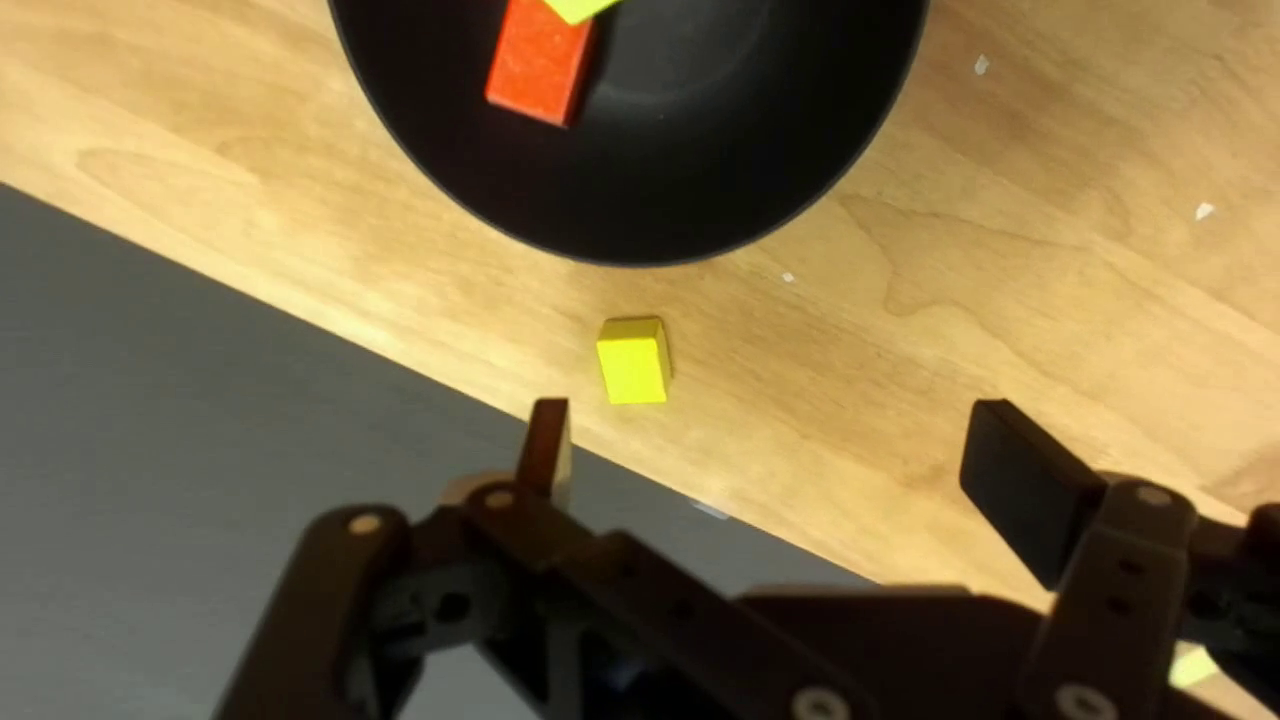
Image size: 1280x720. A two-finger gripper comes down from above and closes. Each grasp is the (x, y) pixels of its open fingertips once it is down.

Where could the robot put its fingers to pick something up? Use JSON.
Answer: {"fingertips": [[587, 354], [691, 350]]}

